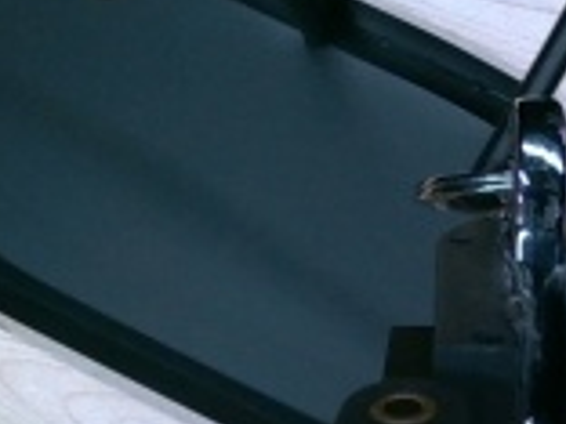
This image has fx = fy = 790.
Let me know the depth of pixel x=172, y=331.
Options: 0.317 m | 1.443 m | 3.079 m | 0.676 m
0.317 m
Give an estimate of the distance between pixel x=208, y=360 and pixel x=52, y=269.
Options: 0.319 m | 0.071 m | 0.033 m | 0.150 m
0.071 m
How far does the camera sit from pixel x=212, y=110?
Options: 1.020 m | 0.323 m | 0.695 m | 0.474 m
0.323 m
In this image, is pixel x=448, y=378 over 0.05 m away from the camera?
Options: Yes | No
Yes
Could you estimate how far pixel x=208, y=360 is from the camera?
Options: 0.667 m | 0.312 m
0.312 m
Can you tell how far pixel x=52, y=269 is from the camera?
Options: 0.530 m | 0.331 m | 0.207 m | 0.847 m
0.331 m
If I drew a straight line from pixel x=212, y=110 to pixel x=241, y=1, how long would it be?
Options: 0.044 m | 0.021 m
0.044 m
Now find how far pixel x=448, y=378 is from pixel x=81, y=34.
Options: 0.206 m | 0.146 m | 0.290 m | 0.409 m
0.290 m
